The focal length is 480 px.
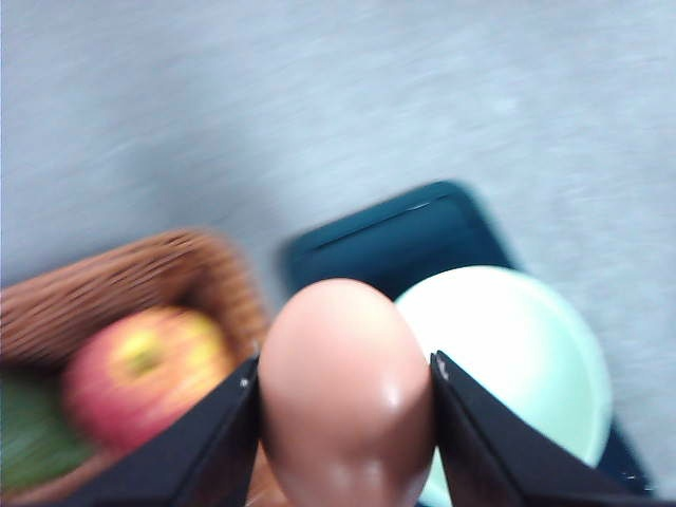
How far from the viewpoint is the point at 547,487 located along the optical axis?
0.07 meters

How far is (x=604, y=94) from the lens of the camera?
0.46 metres

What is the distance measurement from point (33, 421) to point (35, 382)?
0.02m

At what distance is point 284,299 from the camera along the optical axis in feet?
1.09

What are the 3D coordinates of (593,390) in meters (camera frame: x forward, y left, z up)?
(0.285, -0.142, -0.081)

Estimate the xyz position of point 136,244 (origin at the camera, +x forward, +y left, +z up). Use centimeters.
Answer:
(26.4, 11.8, 0.4)

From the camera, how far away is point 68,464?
0.24 meters

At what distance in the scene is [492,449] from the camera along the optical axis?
0.278 ft

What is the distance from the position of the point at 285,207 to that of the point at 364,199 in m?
0.06

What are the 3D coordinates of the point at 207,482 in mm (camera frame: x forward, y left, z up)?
(87, 26, -41)

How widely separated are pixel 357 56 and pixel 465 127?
115 mm

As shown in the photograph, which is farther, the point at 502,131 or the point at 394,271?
the point at 502,131

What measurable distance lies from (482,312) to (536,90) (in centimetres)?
24.3

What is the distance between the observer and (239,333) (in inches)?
10.27

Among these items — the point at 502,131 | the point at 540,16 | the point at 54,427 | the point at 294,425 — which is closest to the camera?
the point at 294,425

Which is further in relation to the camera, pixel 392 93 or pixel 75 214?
pixel 392 93

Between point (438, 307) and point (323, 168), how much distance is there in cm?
14.6

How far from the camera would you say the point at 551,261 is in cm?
38.2

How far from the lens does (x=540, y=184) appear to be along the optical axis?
0.41 meters

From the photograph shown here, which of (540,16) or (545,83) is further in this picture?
(540,16)

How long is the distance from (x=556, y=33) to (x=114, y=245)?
1.479 feet

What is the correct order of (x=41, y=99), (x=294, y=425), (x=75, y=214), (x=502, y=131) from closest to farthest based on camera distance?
(x=294, y=425)
(x=75, y=214)
(x=41, y=99)
(x=502, y=131)

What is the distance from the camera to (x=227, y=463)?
0.10 meters
